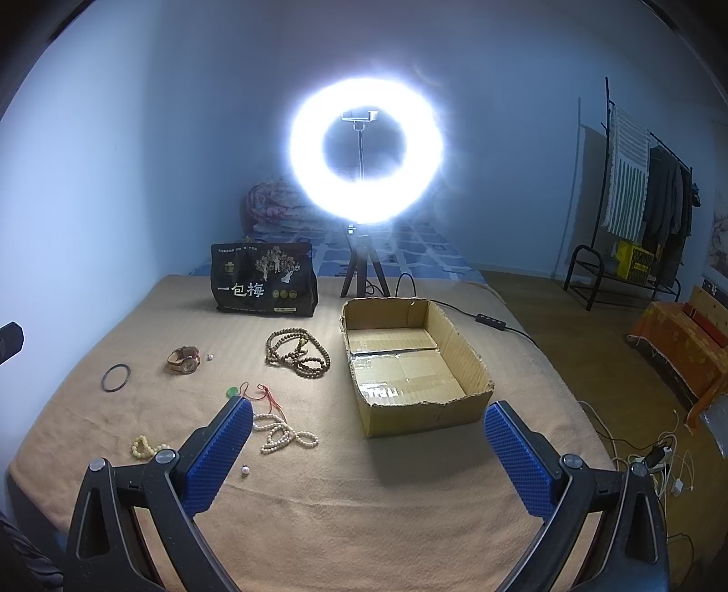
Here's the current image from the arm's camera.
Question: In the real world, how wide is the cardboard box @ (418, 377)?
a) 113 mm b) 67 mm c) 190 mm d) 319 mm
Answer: c

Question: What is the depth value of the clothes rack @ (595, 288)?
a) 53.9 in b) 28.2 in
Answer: a

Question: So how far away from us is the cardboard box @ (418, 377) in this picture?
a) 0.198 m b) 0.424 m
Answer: b

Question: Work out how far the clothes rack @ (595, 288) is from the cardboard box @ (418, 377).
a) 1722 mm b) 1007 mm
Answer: a

